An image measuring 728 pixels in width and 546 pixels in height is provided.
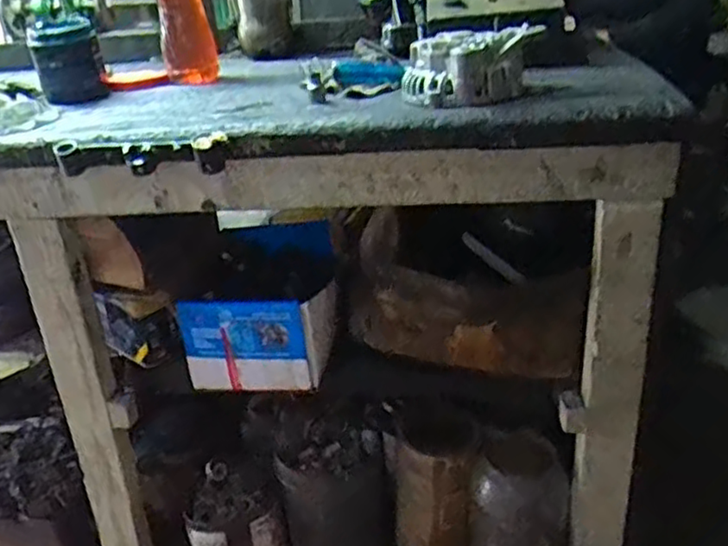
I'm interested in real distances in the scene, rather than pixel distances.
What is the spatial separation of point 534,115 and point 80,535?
964 mm

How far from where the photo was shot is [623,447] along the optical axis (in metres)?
0.932

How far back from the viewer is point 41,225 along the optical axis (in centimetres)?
86.9

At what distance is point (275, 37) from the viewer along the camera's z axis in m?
1.188

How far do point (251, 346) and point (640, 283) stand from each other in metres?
0.508

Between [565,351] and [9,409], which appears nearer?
[565,351]

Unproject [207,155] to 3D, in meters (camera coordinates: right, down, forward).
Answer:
(-0.172, -0.129, 0.756)

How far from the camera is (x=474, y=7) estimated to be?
94.6cm

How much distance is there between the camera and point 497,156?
75.6 centimetres

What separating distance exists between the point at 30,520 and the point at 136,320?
0.399 m

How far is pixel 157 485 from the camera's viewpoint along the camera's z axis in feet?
3.803

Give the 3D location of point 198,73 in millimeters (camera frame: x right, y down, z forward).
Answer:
(-253, -306, 1049)

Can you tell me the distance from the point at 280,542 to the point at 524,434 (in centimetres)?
42.0

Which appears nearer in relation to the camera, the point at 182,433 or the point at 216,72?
the point at 216,72

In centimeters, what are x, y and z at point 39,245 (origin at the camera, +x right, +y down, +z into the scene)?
(-41.8, -3.5, 88.2)

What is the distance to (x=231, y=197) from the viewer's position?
32.25 inches

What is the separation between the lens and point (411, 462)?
3.407 ft

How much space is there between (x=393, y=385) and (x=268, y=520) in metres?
0.317

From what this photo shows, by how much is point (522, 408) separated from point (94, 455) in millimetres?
642

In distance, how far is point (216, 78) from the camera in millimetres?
1071

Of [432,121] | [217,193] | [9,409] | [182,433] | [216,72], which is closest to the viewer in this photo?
[432,121]

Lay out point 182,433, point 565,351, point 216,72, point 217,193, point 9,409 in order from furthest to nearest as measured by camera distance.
point 9,409
point 182,433
point 216,72
point 565,351
point 217,193

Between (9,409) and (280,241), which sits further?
(9,409)
